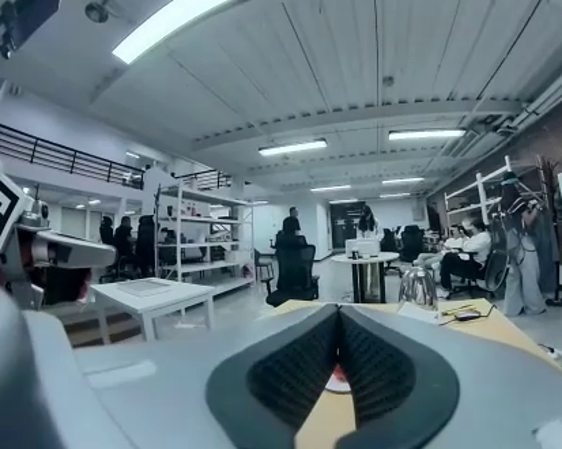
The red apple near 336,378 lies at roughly 0.43 meters from the camera.
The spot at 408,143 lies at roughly 3.30 meters from the camera.
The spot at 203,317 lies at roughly 2.82 meters from the camera.
